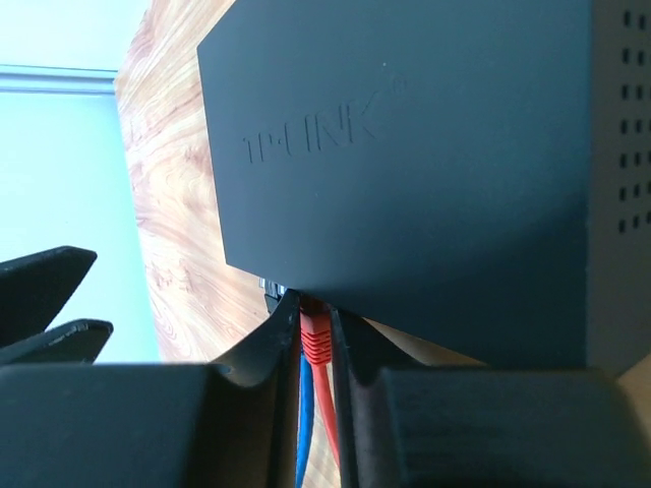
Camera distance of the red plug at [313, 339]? Estimated at 13.9 cm.
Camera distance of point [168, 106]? Estimated at 32.9 cm.
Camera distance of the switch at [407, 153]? Estimated at 7.7 cm.
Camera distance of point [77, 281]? Estimated at 15.6 cm.
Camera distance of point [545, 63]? Estimated at 5.1 cm.
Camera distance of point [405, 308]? Estimated at 8.7 cm.
